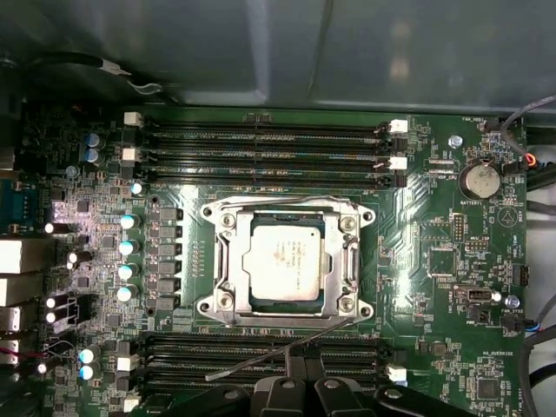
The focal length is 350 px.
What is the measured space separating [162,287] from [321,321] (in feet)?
0.306

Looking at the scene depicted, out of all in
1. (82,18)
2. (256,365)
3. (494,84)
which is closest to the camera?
(82,18)

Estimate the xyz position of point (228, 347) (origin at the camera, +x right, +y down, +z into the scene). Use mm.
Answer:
(-28, 77, 199)

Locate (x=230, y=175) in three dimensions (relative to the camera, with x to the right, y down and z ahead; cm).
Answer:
(-2.7, -2.3, 20.1)

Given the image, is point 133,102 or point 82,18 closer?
point 82,18

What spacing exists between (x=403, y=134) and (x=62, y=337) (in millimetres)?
222

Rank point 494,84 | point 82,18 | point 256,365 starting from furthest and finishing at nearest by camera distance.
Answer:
1. point 256,365
2. point 494,84
3. point 82,18

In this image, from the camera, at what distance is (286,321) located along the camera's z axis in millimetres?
200

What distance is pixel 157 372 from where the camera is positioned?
0.196m

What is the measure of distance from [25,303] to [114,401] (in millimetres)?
76

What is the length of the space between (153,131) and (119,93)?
27 mm

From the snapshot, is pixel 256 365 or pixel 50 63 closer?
pixel 50 63

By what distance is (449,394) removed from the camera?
201mm

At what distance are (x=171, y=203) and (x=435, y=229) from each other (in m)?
0.157

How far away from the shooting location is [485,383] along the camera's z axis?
0.659ft

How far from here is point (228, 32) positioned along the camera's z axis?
135 millimetres

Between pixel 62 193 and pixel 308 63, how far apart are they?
160 mm

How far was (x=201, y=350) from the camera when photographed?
0.651 ft

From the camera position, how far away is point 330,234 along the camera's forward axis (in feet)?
0.643

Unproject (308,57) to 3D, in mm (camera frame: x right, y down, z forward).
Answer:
(14, -67, 147)

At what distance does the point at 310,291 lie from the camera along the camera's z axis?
195 mm

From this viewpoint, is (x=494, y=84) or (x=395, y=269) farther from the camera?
(x=395, y=269)

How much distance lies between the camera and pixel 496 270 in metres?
0.202
